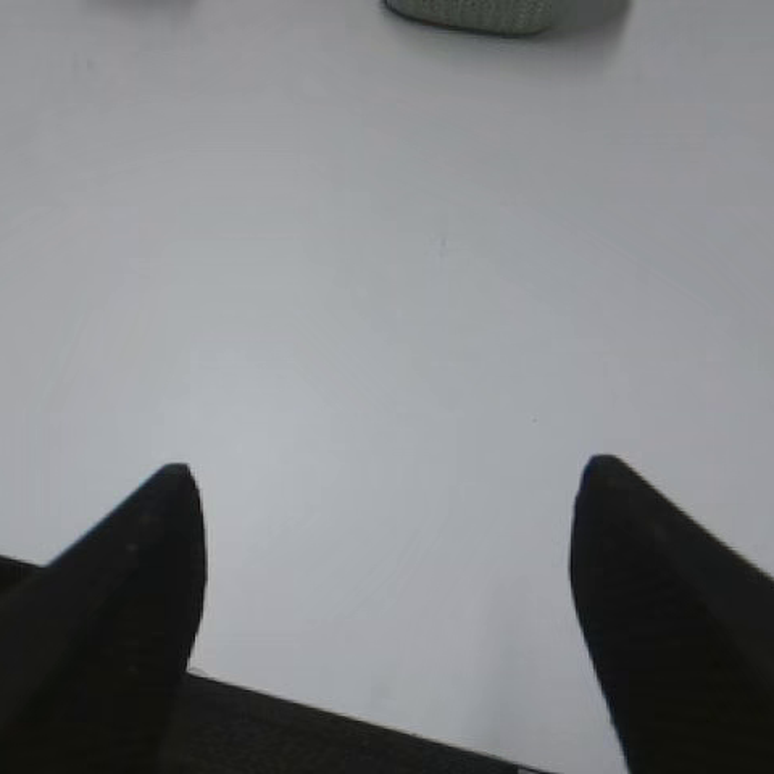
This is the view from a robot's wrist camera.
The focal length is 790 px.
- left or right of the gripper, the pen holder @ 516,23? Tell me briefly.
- Relative to the gripper, the pen holder @ 516,23 is on the right.
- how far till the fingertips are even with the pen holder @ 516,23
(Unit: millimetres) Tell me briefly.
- Looking down the gripper's axis, the fingertips are behind the pen holder @ 516,23 by 420 mm.
